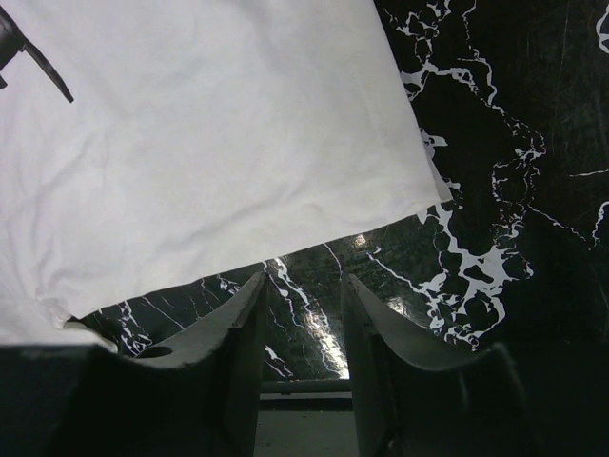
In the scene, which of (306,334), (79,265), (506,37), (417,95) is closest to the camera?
(506,37)

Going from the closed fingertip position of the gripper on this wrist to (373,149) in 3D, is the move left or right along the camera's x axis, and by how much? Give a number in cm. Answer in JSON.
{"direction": "right", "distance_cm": 3.7}

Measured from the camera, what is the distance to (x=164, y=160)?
0.251 meters

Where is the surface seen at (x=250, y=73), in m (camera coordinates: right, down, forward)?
(-0.031, -0.086, 0.200)

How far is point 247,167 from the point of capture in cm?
23.4

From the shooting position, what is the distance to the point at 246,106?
212mm

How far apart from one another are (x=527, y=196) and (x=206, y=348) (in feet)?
0.604

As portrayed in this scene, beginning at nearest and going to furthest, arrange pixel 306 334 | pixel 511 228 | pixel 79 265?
pixel 511 228
pixel 306 334
pixel 79 265

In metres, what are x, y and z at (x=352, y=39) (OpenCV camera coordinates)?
(0.021, -0.093, 0.178)

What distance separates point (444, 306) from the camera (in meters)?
0.248

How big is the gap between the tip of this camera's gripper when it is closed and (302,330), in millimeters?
170

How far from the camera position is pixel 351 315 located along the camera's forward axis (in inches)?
4.74

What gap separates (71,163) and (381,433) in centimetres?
29.8

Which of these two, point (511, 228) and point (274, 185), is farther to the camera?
point (274, 185)

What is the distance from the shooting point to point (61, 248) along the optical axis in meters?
0.346

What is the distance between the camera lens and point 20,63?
0.245m

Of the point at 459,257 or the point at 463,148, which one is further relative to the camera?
the point at 459,257

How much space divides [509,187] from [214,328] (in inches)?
6.72

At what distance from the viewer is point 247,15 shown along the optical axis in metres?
0.184

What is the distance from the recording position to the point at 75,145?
0.882ft

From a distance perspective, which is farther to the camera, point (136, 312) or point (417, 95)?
point (136, 312)

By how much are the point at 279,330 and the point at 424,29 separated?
0.244 metres

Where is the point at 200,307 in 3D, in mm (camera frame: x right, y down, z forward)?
(-97, 68, 334)

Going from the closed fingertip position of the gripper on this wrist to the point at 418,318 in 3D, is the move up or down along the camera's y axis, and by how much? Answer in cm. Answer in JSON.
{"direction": "down", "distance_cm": 4.1}

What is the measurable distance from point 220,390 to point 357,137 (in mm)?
161

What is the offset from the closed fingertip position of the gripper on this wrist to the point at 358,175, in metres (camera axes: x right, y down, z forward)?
(0.030, -0.052, 0.064)

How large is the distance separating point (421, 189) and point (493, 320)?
10.7cm
